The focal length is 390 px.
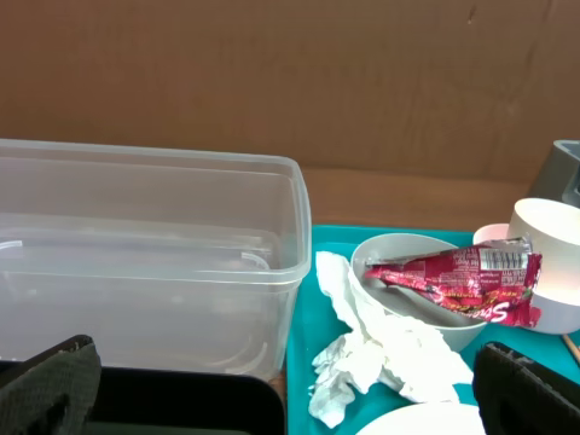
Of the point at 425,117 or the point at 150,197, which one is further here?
the point at 425,117

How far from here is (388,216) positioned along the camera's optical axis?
497 millimetres

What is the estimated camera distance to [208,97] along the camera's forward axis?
0.57 metres

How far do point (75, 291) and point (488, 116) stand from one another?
580 millimetres

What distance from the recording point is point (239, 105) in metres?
0.58

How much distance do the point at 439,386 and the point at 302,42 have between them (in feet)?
1.49

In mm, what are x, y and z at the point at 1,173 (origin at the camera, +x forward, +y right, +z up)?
(364, -271, 41)

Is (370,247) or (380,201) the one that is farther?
(380,201)

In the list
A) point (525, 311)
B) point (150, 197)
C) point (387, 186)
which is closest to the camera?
point (525, 311)

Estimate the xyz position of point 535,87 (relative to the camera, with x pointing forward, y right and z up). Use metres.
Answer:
(0.558, 0.352, 0.186)

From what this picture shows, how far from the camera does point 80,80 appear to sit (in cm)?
56.3

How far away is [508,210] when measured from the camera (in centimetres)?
53.6

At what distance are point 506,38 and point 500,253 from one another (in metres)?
0.38

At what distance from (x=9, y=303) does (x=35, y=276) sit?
1.72 inches

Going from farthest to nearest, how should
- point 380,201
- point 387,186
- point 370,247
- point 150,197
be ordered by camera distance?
1. point 387,186
2. point 380,201
3. point 150,197
4. point 370,247

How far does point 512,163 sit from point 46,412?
683 millimetres

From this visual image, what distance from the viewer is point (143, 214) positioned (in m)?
0.39

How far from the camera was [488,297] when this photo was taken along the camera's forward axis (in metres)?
0.29

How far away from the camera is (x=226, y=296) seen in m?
0.23

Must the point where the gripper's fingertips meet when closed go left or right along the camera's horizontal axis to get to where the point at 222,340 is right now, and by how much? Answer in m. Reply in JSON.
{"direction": "left", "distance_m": 0.045}

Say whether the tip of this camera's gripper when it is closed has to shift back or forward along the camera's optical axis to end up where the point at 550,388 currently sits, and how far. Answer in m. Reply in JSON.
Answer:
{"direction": "back", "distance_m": 0.025}

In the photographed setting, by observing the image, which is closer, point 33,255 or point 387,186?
point 33,255

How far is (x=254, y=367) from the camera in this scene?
0.927 ft

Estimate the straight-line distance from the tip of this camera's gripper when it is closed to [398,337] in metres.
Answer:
0.19

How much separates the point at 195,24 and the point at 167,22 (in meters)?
0.04

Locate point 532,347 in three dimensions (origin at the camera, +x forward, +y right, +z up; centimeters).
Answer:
(31.9, 19.8, -10.6)

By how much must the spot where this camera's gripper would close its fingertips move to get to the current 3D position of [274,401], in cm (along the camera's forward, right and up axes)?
(13.0, -0.7, -7.2)
